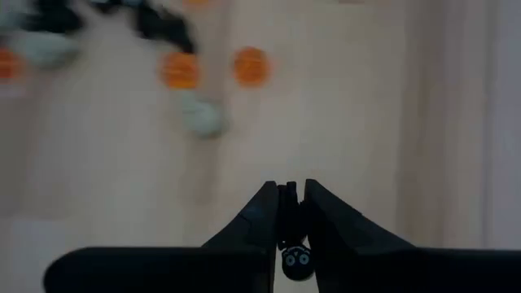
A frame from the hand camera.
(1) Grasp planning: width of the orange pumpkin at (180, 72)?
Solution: 2.5 cm
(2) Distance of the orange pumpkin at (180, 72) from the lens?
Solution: 17.3 cm
